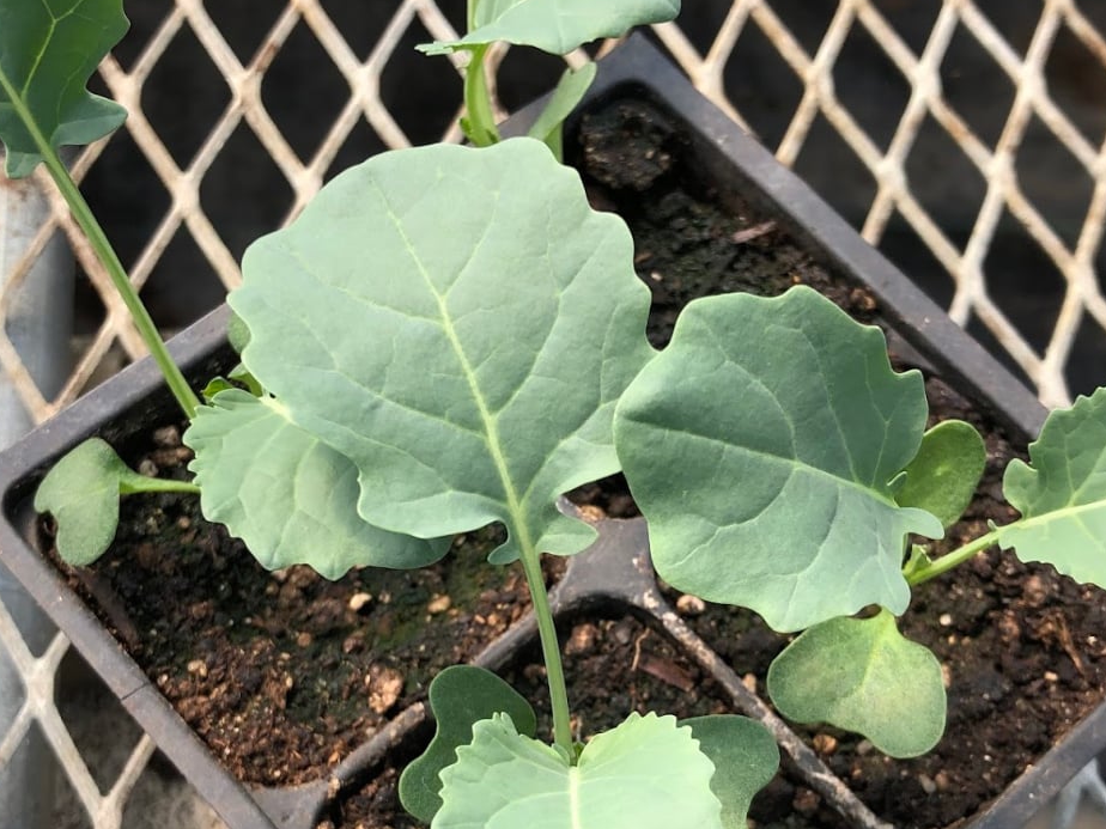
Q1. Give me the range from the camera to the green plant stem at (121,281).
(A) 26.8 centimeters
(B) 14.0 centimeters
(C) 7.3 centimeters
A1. (A)

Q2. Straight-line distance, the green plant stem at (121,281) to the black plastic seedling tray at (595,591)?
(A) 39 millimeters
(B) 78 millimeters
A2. (B)

